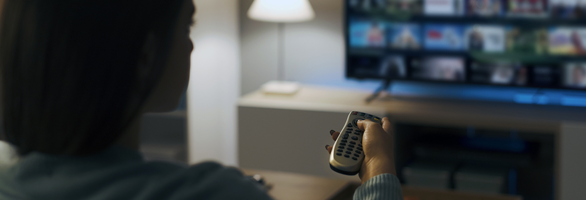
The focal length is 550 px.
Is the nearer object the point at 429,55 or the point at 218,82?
the point at 429,55

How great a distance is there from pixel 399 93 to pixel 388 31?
39cm

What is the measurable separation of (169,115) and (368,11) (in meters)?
1.04

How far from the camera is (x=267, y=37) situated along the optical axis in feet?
9.75

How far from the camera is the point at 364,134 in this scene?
707 millimetres

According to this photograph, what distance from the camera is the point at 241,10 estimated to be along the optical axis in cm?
298

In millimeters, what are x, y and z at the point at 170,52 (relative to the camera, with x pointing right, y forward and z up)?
(-110, 491, 43)

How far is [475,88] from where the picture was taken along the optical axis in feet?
8.55

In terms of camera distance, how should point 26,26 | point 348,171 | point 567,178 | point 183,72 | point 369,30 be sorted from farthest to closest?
point 369,30, point 567,178, point 348,171, point 183,72, point 26,26

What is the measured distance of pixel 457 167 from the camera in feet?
7.91

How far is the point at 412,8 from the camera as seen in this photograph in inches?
94.3

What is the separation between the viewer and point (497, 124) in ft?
7.10

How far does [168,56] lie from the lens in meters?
0.49

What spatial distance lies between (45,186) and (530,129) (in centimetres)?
203

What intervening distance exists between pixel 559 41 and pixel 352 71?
35.0 inches

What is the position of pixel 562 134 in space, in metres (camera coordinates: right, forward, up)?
(1.03, 2.08, -0.13)

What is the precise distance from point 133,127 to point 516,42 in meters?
2.10

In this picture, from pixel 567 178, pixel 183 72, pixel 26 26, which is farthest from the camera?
pixel 567 178

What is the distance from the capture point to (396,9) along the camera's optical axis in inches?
95.3

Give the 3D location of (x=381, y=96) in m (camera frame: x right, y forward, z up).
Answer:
(0.42, 2.59, 0.02)

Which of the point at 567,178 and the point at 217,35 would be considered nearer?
the point at 567,178

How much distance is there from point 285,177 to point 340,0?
1543mm

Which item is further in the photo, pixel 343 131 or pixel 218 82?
pixel 218 82
